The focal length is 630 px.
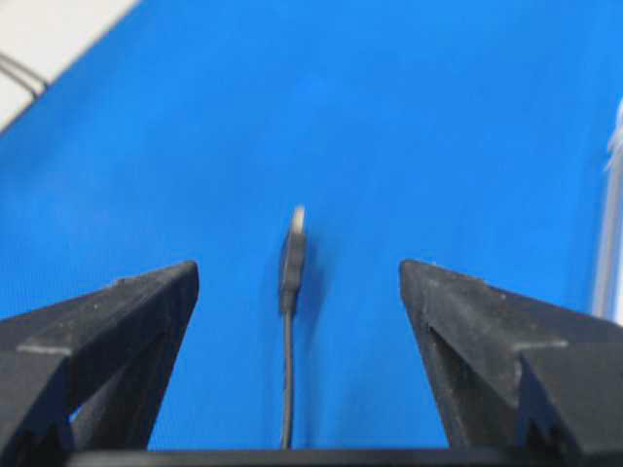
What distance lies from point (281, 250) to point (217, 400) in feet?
0.23

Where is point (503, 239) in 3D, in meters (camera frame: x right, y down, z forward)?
(0.087, -0.001, 0.281)

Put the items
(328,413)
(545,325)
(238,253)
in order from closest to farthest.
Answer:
(545,325) → (328,413) → (238,253)

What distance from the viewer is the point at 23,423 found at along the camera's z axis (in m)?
0.08

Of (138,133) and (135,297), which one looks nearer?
(135,297)

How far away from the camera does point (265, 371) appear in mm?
238

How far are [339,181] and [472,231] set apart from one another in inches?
2.58

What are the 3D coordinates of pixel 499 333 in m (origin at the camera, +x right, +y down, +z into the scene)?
(0.030, 0.014, 0.100)

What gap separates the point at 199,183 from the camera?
29.3cm

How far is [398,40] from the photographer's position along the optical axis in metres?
0.38

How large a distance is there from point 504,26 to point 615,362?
1.176 ft

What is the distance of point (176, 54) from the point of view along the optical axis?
35.3 cm

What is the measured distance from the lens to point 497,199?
296 mm

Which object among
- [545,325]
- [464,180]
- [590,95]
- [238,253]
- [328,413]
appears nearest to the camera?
[545,325]

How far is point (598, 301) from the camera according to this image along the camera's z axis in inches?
10.45

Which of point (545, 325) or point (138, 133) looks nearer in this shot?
point (545, 325)

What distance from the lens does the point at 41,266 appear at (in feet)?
0.85

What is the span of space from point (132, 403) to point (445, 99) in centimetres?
26.9

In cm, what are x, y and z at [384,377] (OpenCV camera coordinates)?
(2.9, 5.1, 24.0)

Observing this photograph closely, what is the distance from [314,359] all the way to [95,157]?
0.475 feet

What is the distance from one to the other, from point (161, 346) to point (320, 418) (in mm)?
111

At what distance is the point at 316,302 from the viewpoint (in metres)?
0.26

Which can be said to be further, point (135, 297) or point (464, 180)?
point (464, 180)
